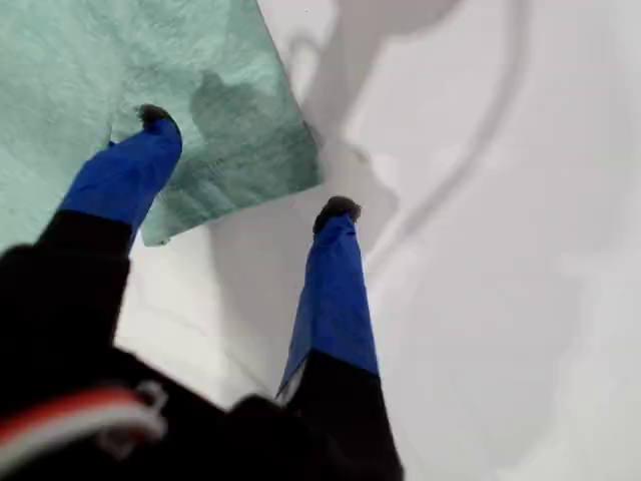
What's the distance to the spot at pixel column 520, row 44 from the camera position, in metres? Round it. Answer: 0.18 m or so.
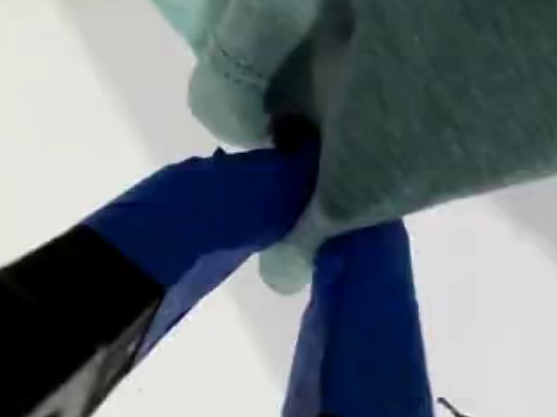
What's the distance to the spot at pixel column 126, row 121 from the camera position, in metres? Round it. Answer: 0.20 m or so.
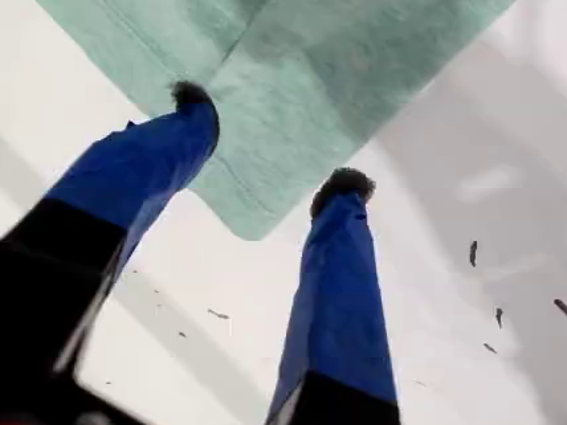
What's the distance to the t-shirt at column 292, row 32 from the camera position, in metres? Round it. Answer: 0.20 m or so.
